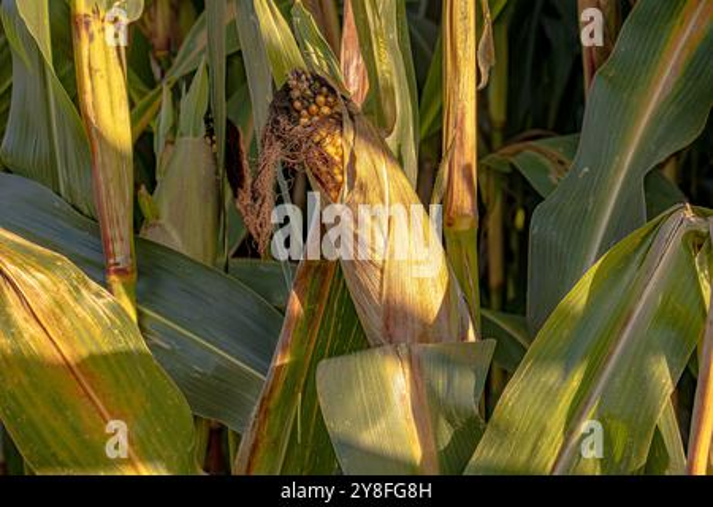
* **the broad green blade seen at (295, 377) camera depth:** 1.24m.
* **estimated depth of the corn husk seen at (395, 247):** 1.14m.
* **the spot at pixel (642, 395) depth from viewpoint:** 1.16m.
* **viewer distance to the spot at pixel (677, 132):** 1.34m.
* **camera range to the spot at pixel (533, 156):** 1.53m.
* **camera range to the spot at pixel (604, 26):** 1.34m.
